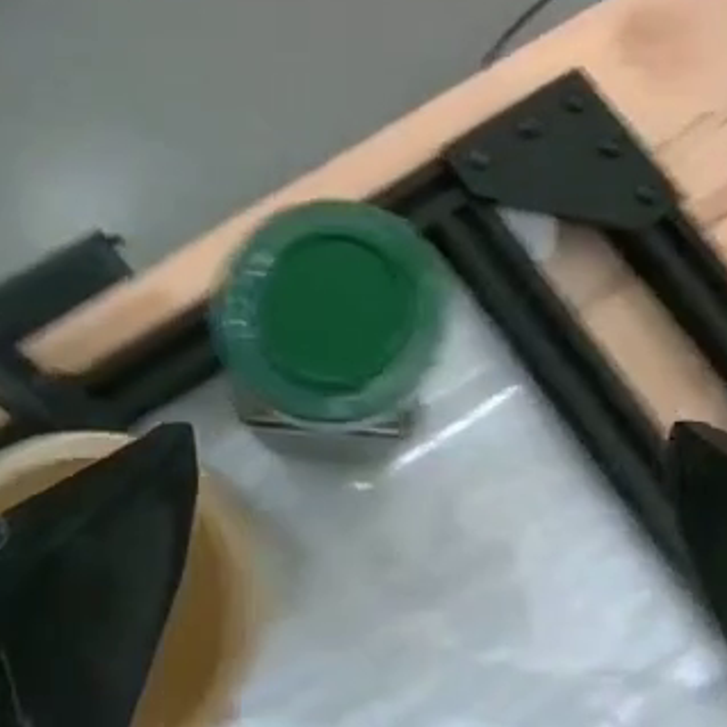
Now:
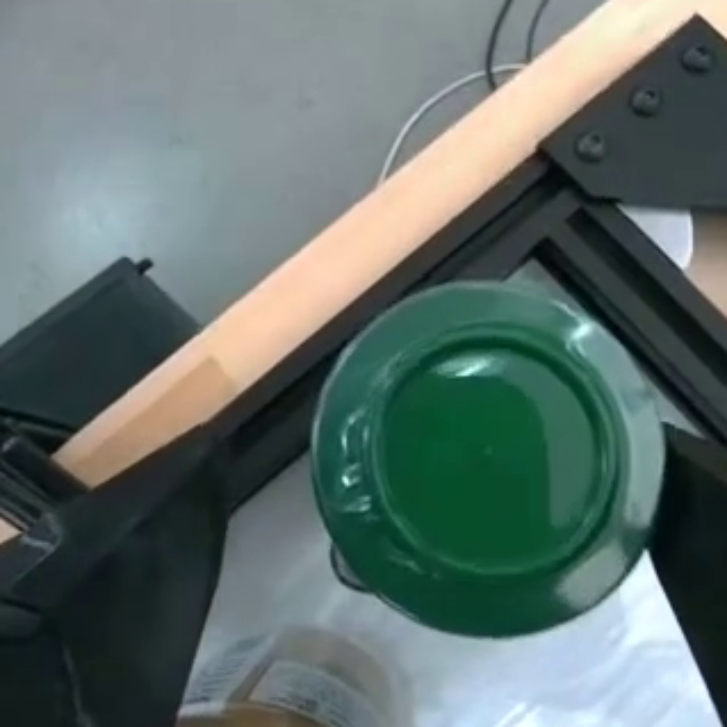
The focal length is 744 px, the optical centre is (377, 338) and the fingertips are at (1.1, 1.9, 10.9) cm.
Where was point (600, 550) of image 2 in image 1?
[394, 369]
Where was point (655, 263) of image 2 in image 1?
[514, 252]
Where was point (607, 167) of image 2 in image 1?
[490, 174]
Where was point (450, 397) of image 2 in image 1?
[307, 276]
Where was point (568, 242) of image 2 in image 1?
[454, 229]
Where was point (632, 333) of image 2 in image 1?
[497, 307]
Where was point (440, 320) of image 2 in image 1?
[307, 226]
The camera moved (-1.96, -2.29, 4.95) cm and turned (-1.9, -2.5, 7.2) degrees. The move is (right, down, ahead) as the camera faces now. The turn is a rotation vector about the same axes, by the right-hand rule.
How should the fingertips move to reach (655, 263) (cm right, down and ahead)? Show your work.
Same point in image 1: (514, 252)
Lens distortion: small
Without the rotation = (514, 252) rotated by (1.9, 2.5, -7.2) degrees = (535, 207)
Shift in x = 535 − 655 = -120 px
Pixels from centre = 535 − 377 = 158 px
Depth = (focal length × move right − pixels from centre × move ahead) / shift = (744 × (-1.96) − 158 × 4.95) / (-120) = (-1458.24 − 782.1) / (-120) = -2240.34 / (-120) = 18.7 cm
Right of the camera = (x − centre x) × depth / focal length = (655 − 377) × 18.7 / 744 = 7.0 cm
Down from the camera = (y − centre y) × depth / focal length = (263 − 338) × 18.7 / 744 = -1.9 cm
From the fingertips = (right, down, depth) − fingertips = (7.0, -1.9, 18.7) − (1.1, 1.9, 10.9) = (5.9, -3.8, 7.8) cm
Between the fingers? no
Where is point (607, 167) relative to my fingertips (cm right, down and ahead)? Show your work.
Same point in image 1: (490, 174)
Lens distortion: small
Without the rotation = (490, 174) rotated by (1.9, 2.5, -7.2) degrees = (501, 132)
Shift in x = 501 − 607 = -106 px
Pixels from centre = 501 − 377 = 124 px
Depth = (focal length × move right − pixels from centre × move ahead) / shift = (744 × (-1.96) − 124 × 4.95) / (-106) = (-1458.24 − 613.8) / (-106) = -2072.04 / (-106) = 19.5 cm
Right of the camera = (x − centre x) × depth / focal length = (607 − 377) × 19.5 / 744 = 6.0 cm
Down from the camera = (y − centre y) × depth / focal length = (167 − 338) × 19.5 / 744 = -4.5 cm
From the fingertips = (right, down, depth) − fingertips = (6.0, -4.5, 19.5) − (1.1, 1.9, 10.9) = (4.9, -6.4, 8.6) cm
Between the fingers? no
